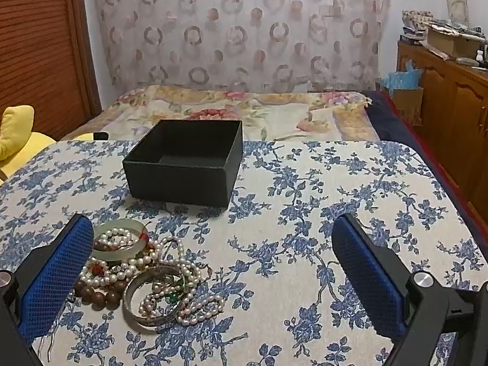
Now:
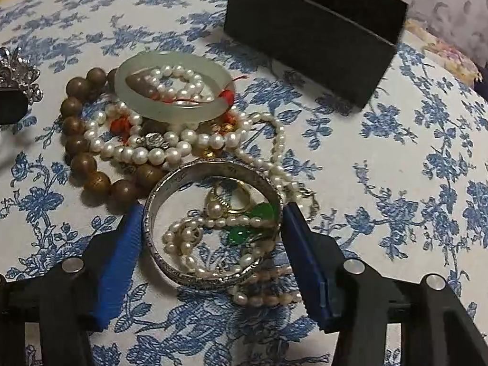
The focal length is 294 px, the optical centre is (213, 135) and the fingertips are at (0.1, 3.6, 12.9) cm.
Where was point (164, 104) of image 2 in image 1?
[114, 251]
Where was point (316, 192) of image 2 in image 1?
[208, 263]
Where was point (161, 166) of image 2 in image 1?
[125, 279]
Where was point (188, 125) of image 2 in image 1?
[130, 257]
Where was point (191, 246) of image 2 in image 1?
[152, 308]
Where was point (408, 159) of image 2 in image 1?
[265, 221]
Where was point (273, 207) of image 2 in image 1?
[185, 279]
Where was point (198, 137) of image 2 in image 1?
[137, 260]
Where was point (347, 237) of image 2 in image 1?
[233, 277]
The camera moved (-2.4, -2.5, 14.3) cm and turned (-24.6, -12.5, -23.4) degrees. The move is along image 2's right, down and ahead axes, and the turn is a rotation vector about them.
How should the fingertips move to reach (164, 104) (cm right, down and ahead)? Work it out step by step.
In image 1: (114, 251)
Lens distortion: too large to triangulate
Estimated depth ≈ 14.9 cm
Right of the camera = (x − centre x) × depth ÷ focal length = (164 − 213) × 14.9 ÷ 294 = -2.5 cm
Down from the camera = (y − centre y) × depth ÷ focal length = (104 − 135) × 14.9 ÷ 294 = -1.6 cm
From the fingertips = (right, down, depth) − fingertips = (-2.5, -1.6, 14.9) − (0.1, 3.6, 12.9) = (-2.6, -5.2, 2.0) cm
Between the fingers? no
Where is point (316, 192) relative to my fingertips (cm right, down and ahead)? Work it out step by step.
In image 1: (208, 263)
Lens distortion: too large to triangulate
Estimated depth ≈ 14.9 cm
Right of the camera ≈ 5.5 cm
Down from the camera ≈ 3.0 cm
From the fingertips = (right, down, depth) − fingertips = (5.5, 3.0, 14.9) − (0.1, 3.6, 12.9) = (5.4, -0.6, 2.0) cm
Between the fingers? no
